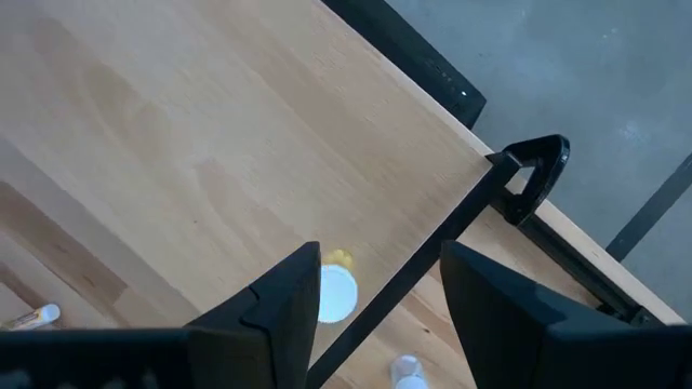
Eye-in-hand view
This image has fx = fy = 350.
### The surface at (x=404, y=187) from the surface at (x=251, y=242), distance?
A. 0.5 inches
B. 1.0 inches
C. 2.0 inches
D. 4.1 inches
D.

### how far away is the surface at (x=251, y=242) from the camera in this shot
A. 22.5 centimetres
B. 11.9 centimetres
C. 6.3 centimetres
A.

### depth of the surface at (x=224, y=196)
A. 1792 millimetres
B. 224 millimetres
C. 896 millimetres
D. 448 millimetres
B.

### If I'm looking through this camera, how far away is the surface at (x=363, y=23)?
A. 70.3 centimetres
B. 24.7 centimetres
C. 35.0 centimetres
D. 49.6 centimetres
A.

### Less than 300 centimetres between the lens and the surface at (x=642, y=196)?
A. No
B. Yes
B.

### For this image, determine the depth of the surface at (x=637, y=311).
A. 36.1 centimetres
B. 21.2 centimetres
A.

